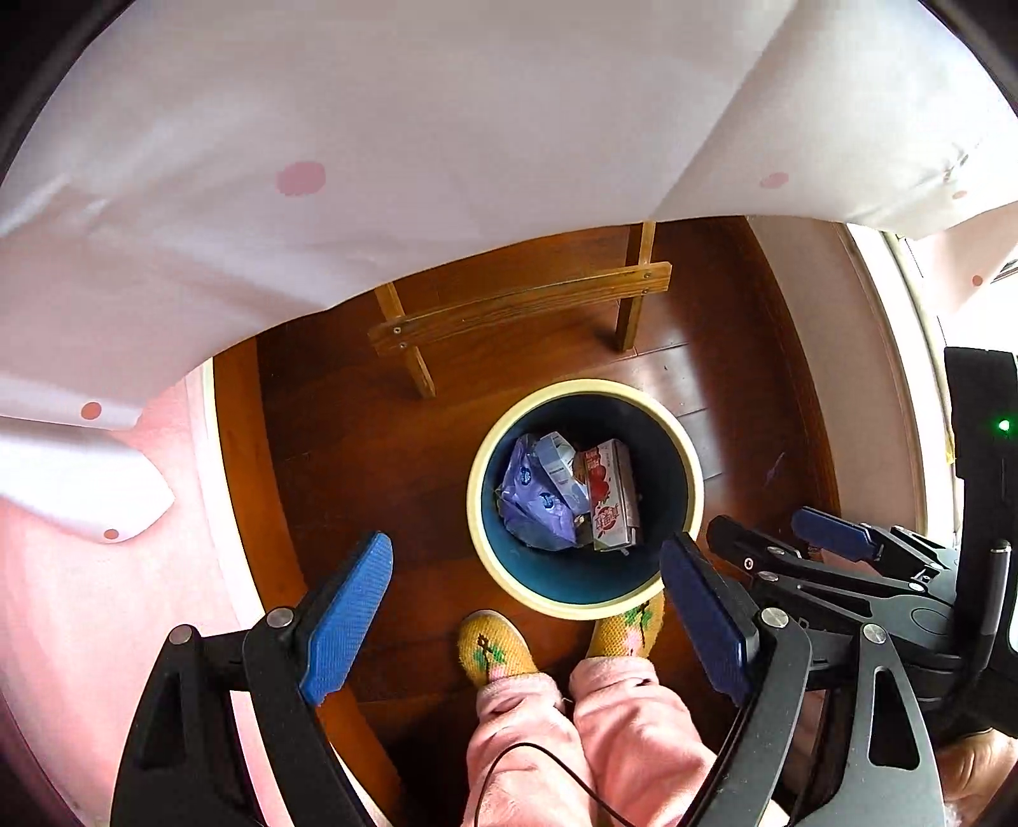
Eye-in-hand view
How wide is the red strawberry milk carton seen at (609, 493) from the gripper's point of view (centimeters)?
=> Maybe 6.3 cm.
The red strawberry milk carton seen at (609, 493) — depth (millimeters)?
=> That's 515 mm.
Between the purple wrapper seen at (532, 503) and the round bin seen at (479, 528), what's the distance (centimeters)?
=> About 14.3 cm.
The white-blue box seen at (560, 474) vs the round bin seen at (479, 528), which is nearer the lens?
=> The round bin, I think.
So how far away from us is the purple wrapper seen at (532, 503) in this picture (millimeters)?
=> 520 mm or so.
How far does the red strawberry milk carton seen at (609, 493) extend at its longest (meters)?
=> 0.148 m, roughly.
